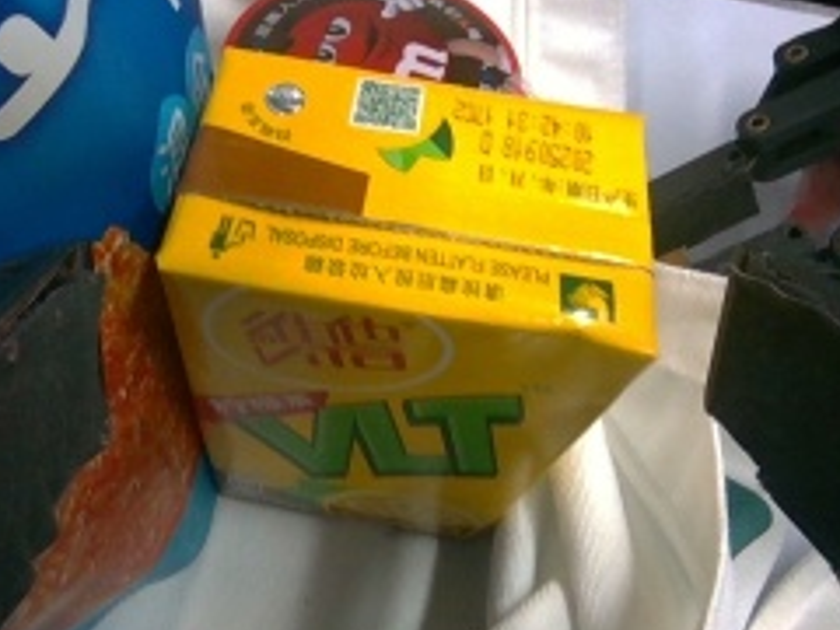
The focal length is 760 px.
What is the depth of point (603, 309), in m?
0.093
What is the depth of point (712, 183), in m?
0.186
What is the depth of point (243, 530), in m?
0.180
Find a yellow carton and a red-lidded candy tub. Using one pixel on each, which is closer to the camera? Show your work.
Yellow carton: pixel (407, 313), depth: about 9.4 cm
Red-lidded candy tub: pixel (376, 12), depth: about 16.7 cm
Compare the depths: 9.4 < 16.7
Closer: yellow carton
